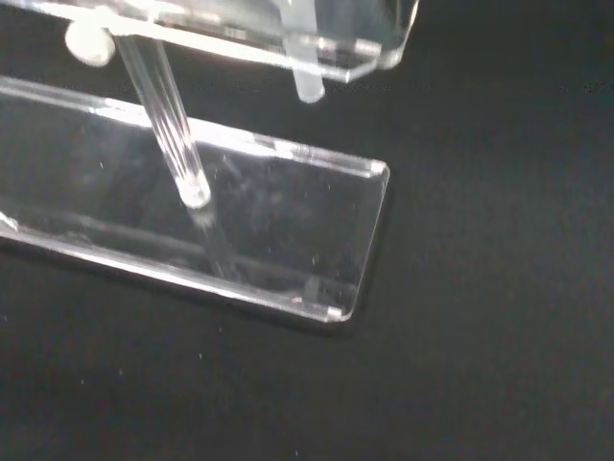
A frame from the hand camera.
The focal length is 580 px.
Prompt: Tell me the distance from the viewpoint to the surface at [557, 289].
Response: Looking through the camera, the surface at [557, 289] is about 30.0 centimeters away.

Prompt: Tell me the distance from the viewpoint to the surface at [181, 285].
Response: Looking through the camera, the surface at [181, 285] is about 30.4 centimeters away.

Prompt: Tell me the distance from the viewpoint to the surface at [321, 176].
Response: Looking through the camera, the surface at [321, 176] is about 33.1 centimeters away.

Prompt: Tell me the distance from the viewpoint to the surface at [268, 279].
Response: Looking through the camera, the surface at [268, 279] is about 30.3 centimeters away.

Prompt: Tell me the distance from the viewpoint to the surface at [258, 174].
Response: Looking through the camera, the surface at [258, 174] is about 33.2 centimeters away.

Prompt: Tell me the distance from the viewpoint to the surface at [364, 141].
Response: Looking through the camera, the surface at [364, 141] is about 34.4 centimeters away.

